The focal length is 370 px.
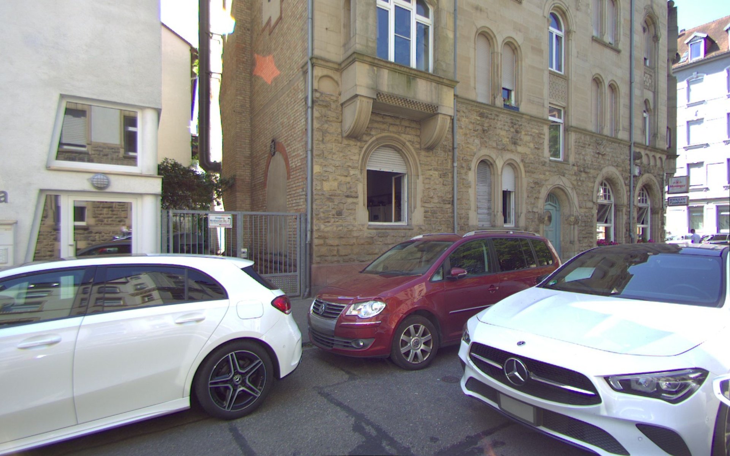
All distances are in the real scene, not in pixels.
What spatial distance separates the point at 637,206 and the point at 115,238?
73.2ft

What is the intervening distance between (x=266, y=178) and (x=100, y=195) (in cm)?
530

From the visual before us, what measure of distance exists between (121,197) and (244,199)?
649cm

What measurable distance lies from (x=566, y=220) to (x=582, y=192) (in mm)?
1372

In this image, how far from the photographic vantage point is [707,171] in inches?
1239

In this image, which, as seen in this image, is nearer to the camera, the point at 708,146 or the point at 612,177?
the point at 612,177

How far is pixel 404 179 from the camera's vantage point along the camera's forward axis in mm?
10401

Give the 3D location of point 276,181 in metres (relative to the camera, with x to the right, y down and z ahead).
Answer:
(-2.61, -1.38, 10.78)

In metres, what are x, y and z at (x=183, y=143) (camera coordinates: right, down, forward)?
(-10.41, -4.74, 21.11)

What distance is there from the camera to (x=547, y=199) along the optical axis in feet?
46.7

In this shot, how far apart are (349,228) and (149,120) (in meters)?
4.67

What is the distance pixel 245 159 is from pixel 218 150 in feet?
9.15

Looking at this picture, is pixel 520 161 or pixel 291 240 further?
pixel 520 161

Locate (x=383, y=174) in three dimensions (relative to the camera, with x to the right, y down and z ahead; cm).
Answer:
(60, -211, 1447)

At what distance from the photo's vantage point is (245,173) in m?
13.3

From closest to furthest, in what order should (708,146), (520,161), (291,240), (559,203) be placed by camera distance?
(291,240) → (520,161) → (559,203) → (708,146)

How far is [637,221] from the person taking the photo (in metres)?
19.5

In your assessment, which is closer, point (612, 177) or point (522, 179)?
point (522, 179)

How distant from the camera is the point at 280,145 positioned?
1034cm

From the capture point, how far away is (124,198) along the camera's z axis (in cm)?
684

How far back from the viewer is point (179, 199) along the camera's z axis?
1219 centimetres

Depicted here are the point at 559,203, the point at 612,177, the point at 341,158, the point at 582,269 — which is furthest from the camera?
the point at 612,177

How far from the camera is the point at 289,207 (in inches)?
388
